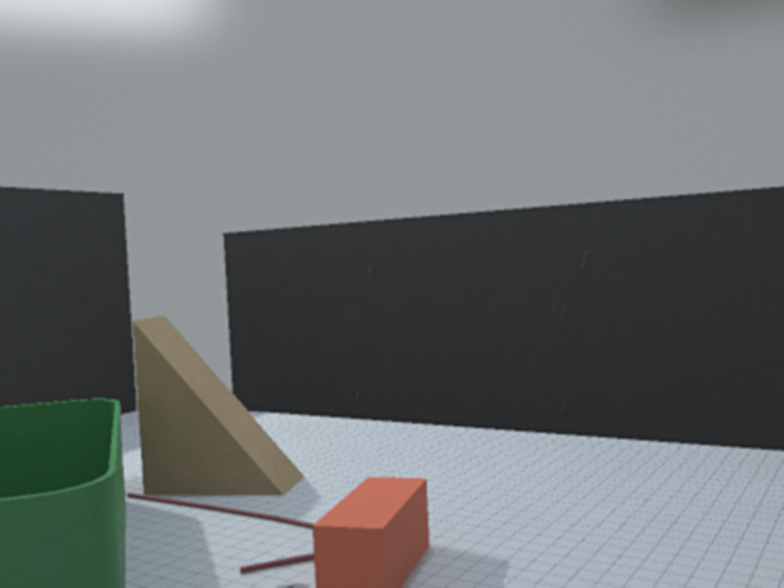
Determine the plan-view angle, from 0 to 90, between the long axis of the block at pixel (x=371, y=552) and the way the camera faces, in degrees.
16
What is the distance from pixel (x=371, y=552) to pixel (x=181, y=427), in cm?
28.1
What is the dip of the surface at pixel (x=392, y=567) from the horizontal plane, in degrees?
90
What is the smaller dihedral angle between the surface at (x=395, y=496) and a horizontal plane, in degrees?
1
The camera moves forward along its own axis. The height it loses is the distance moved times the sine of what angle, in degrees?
2
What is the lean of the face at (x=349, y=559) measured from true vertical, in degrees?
0
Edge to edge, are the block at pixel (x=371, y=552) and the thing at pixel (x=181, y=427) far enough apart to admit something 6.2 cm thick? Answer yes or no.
Yes.
